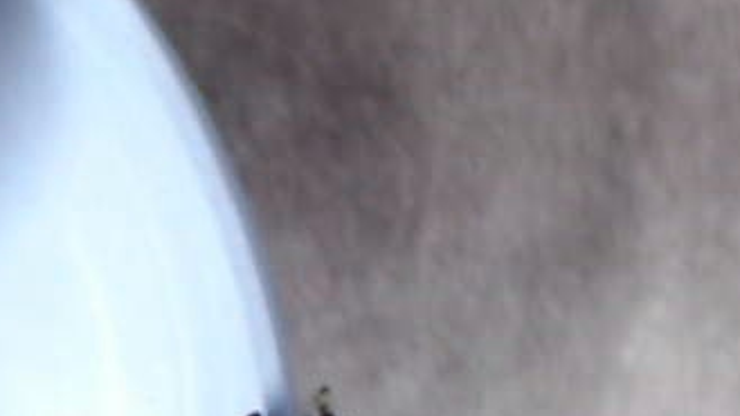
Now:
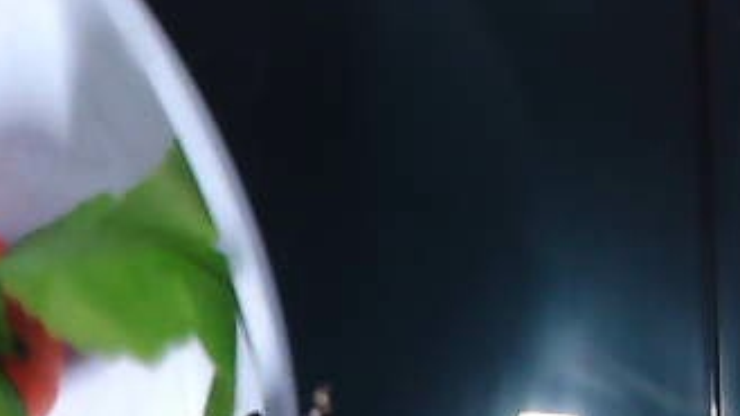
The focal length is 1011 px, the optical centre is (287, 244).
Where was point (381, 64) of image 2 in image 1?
out of view
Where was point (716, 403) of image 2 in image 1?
out of view
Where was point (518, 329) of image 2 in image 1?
out of view
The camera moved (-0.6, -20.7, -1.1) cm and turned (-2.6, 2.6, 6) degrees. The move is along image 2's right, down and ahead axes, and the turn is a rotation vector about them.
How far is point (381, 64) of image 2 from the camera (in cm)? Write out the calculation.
Match in image 1: out of view, so can't triangulate
Depth ≈ 17.6 cm
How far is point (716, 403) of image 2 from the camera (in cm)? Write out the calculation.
Match in image 1: out of view, so can't triangulate
Depth ≈ 16.1 cm
